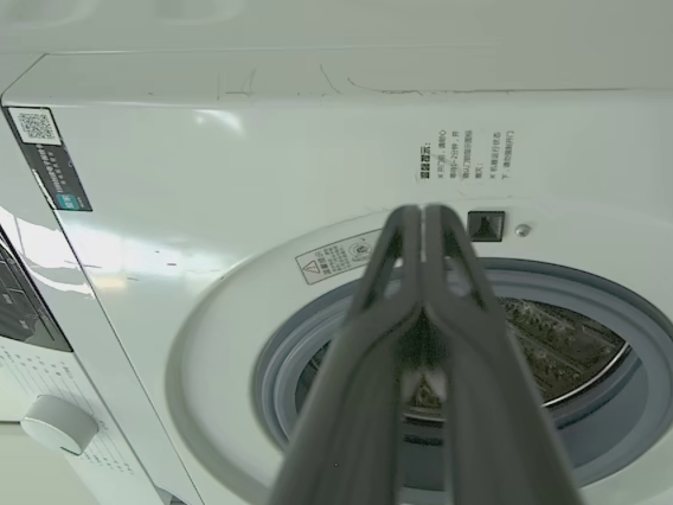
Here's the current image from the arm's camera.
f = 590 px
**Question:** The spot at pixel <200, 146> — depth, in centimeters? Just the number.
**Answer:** 30.4

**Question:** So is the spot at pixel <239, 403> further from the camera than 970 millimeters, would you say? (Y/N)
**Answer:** N.

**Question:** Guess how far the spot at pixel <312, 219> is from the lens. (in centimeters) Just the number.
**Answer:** 32.9

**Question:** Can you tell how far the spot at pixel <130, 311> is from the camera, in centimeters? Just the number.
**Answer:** 40.3

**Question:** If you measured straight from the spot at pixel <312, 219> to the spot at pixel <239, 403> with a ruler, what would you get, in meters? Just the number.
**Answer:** 0.229

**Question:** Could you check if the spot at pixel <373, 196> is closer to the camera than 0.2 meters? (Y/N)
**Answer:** N.

